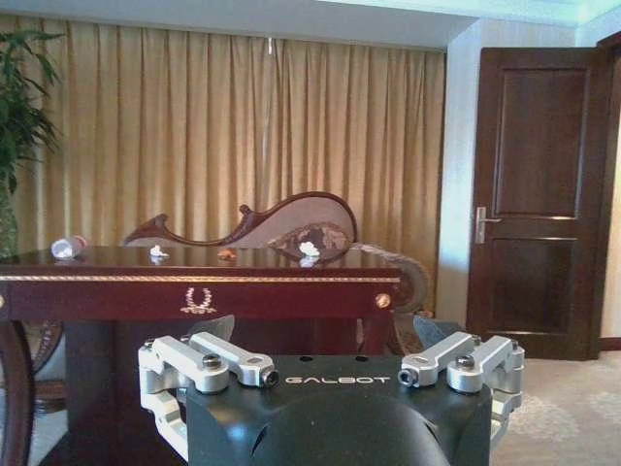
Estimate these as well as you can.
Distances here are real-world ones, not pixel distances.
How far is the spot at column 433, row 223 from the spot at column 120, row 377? 280.2 centimeters
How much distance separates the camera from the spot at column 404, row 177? 335.2 centimeters
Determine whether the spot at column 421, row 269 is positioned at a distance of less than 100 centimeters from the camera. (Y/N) N
